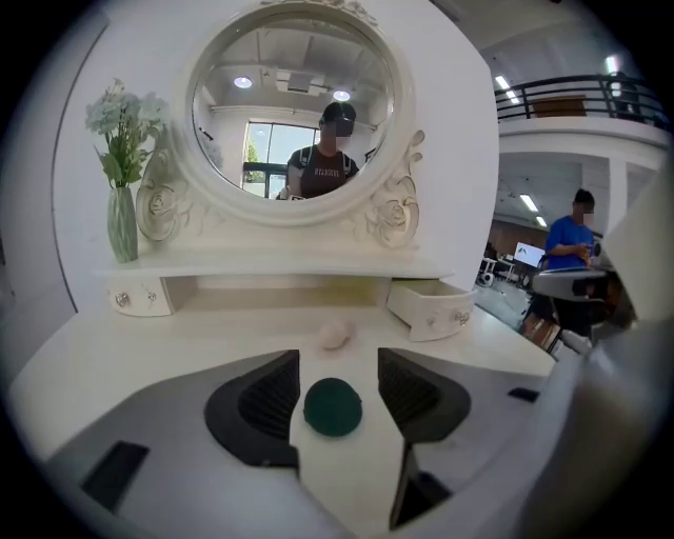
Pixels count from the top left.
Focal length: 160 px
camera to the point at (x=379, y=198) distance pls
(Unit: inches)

13in

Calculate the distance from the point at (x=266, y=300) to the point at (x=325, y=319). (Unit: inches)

5in

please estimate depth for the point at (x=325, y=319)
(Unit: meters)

0.26m

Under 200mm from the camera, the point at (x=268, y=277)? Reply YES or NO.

NO

